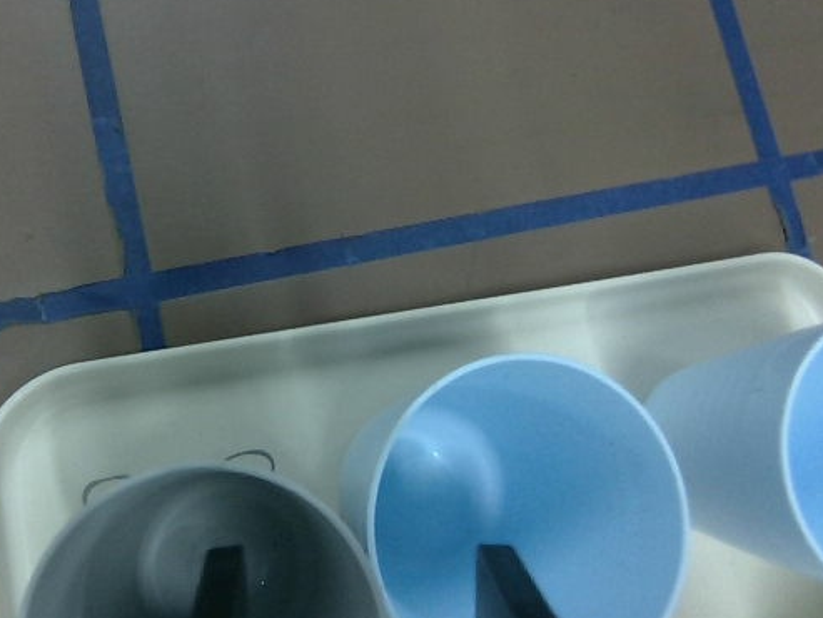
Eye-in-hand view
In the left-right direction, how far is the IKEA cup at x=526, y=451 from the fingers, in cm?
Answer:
5.4 centimeters right
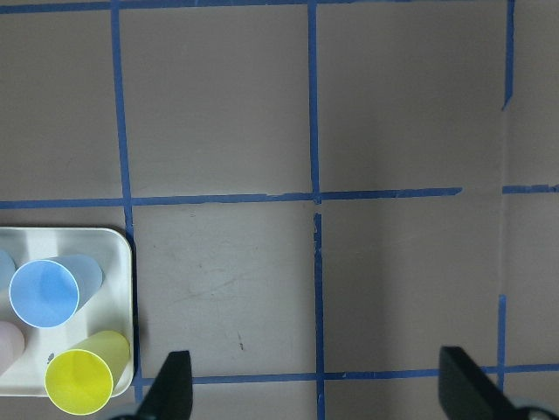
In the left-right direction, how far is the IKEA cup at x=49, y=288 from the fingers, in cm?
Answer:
29.3 centimeters left
